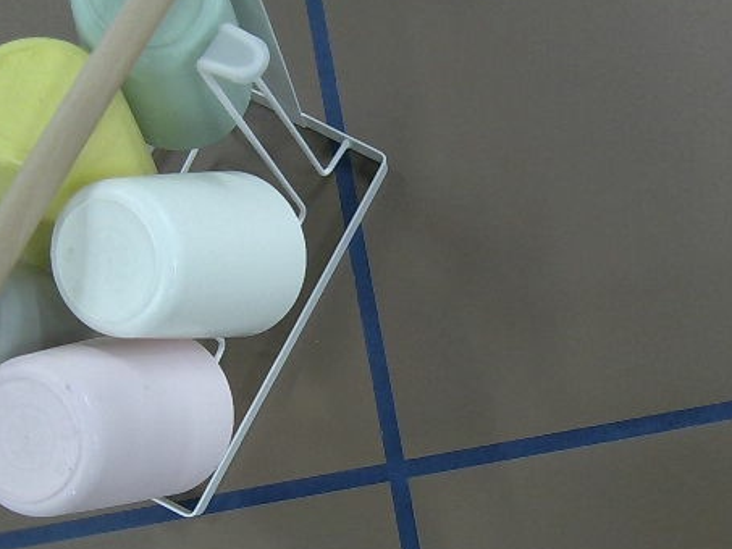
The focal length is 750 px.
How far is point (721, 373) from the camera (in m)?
0.409
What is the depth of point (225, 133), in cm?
34.7
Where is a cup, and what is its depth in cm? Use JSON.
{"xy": [196, 254], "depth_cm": 27.4}
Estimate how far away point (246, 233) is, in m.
0.300
